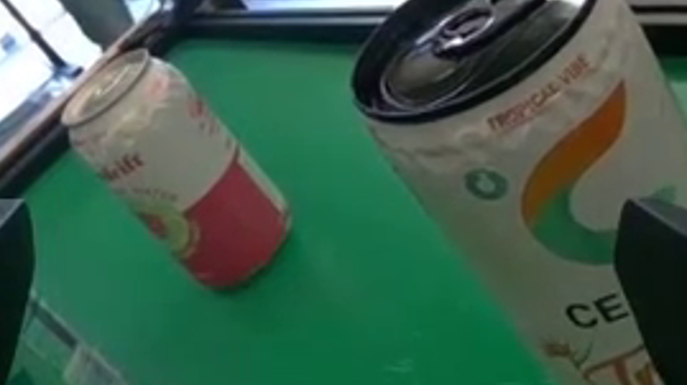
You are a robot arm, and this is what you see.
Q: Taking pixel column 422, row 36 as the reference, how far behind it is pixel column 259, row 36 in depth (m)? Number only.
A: 0.529
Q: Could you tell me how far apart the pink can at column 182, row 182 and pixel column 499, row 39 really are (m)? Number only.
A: 0.259
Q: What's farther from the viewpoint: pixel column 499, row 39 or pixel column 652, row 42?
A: pixel column 652, row 42
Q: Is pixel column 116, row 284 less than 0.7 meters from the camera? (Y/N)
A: Y
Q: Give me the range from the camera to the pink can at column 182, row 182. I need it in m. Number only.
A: 0.400
